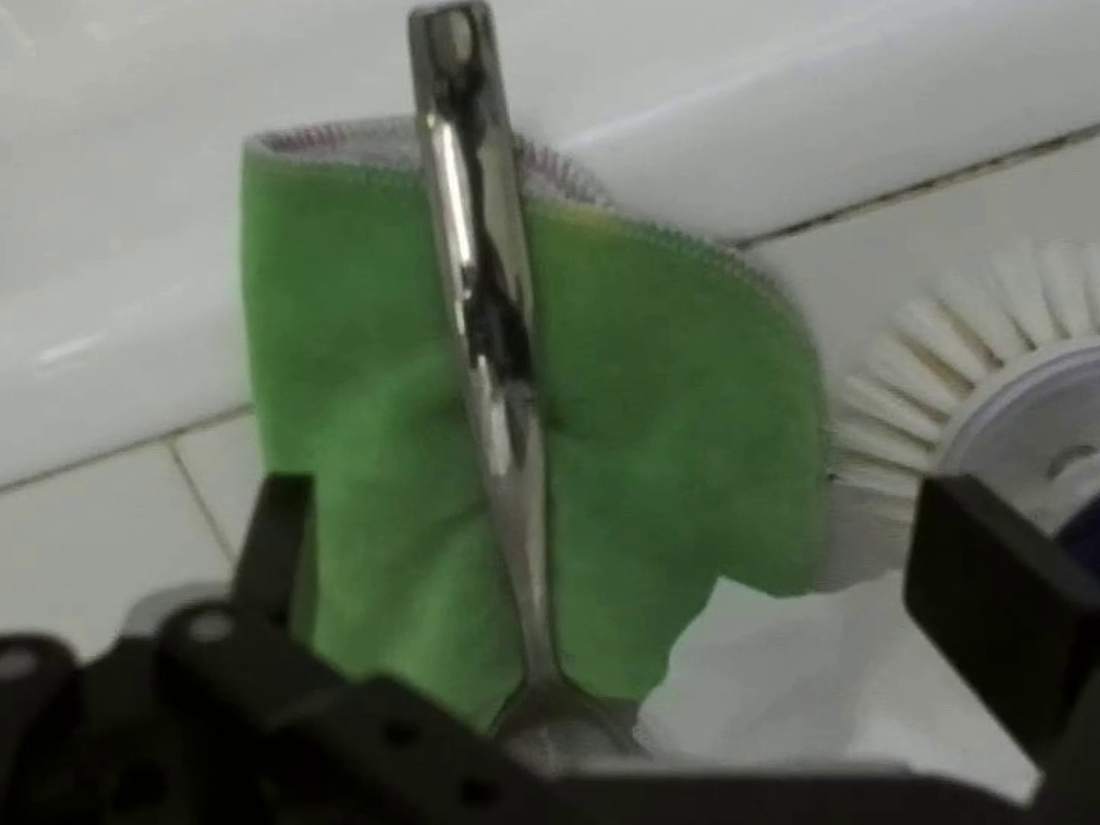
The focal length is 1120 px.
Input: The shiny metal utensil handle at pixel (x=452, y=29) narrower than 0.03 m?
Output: Yes
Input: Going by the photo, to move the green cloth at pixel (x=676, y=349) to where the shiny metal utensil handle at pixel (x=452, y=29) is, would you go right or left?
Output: Left
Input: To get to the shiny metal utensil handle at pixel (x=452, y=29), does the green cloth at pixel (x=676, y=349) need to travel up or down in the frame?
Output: Up
